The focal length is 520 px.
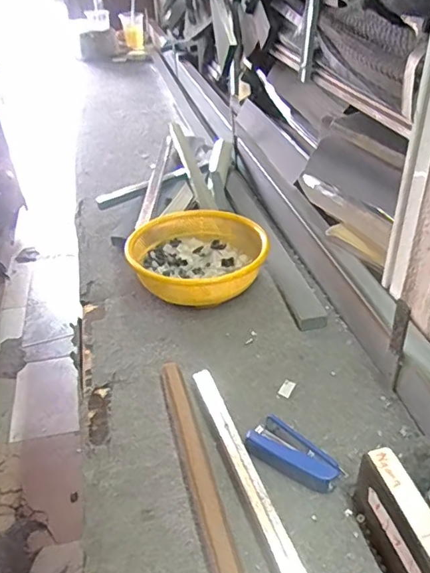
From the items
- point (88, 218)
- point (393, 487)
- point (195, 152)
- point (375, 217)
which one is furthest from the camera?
point (195, 152)

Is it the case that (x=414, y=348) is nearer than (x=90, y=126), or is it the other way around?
(x=414, y=348)

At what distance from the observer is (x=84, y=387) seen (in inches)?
27.35

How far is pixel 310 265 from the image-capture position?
925 millimetres

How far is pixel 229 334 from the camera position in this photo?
0.773 metres

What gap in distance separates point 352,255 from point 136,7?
231.6cm

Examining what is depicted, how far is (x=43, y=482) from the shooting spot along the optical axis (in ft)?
5.374

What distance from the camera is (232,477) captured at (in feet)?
1.894

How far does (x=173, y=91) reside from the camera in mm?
1872

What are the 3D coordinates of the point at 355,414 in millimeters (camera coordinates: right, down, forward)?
(176, 161, 639)

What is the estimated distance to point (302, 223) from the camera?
986mm

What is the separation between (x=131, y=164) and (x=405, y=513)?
3.628 feet

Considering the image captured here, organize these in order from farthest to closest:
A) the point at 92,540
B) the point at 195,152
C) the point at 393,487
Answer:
the point at 195,152
the point at 92,540
the point at 393,487

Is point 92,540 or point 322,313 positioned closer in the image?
point 92,540

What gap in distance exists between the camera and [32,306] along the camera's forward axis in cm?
235.6

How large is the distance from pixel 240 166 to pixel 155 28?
1.674 metres

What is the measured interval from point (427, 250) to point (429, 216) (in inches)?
1.63

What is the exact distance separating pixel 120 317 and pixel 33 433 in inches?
46.20

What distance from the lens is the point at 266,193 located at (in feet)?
3.693

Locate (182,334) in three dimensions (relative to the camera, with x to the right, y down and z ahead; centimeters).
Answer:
(-4.9, 7.3, 77.8)

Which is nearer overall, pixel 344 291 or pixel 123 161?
pixel 344 291

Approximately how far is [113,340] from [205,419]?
0.216 metres

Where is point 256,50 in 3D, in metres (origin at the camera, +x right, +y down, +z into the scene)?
(0.101, -0.569, 1.257)
